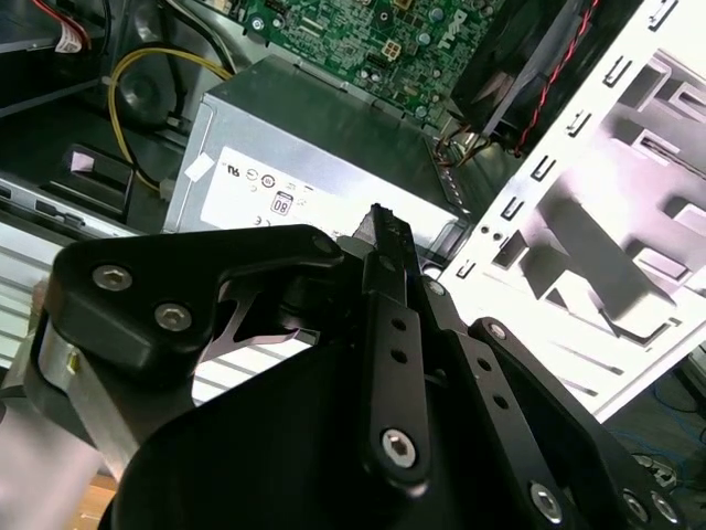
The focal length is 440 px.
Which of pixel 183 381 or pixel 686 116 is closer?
pixel 183 381

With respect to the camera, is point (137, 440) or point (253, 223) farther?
point (253, 223)

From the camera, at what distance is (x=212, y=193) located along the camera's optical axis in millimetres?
216

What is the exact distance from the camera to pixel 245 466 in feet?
0.200

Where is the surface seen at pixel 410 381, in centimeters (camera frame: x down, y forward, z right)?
(2.2, 8.0, 1.1)

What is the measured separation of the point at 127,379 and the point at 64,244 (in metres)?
0.182

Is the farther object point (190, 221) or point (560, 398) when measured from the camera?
point (190, 221)

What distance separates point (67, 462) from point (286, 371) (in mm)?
422

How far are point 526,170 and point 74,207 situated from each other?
0.215 meters

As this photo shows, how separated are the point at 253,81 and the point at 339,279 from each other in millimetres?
169

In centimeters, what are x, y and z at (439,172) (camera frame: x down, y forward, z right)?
(-5.3, 26.3, 5.3)

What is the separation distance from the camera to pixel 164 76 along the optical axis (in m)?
0.330

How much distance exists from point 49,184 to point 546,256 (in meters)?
0.371

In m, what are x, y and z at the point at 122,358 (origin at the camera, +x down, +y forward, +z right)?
(0.016, 0.071, -0.038)

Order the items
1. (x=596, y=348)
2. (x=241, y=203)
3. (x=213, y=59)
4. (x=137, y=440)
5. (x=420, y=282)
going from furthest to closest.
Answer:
(x=596, y=348)
(x=213, y=59)
(x=241, y=203)
(x=420, y=282)
(x=137, y=440)

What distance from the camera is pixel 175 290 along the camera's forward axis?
3.16 inches

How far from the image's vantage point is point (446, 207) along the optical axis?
22.0cm

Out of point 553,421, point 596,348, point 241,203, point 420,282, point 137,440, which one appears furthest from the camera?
point 596,348

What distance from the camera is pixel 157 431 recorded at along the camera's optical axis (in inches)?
2.41

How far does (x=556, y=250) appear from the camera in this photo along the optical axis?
0.390 metres

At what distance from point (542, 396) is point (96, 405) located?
92 mm

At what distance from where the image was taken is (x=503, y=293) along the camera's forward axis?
0.431 meters

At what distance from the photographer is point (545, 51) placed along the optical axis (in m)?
0.175
